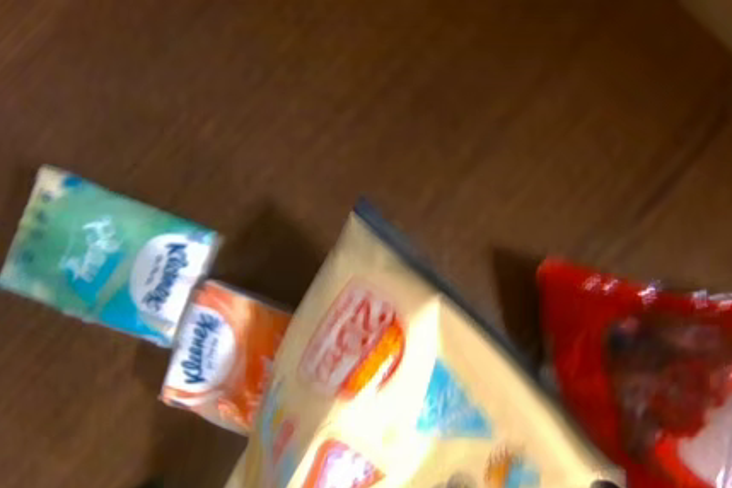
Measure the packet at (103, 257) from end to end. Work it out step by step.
Physical size ≈ 7.3 cm
Endpoints: (19, 224), (190, 292)
Apparent size = sqrt((190 - 19)^2 + (292 - 224)^2) = 184 px
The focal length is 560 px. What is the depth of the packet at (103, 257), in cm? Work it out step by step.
Distance = focal length * physical size / apparent size = 560 * 7.3 / 184 = 22.2 cm
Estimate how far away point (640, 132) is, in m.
0.275
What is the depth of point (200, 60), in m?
0.259
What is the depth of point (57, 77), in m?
0.253
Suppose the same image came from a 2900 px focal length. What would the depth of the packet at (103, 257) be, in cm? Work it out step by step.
Distance = focal length * physical size / apparent size = 2900 * 7.3 / 184 = 115.1 cm
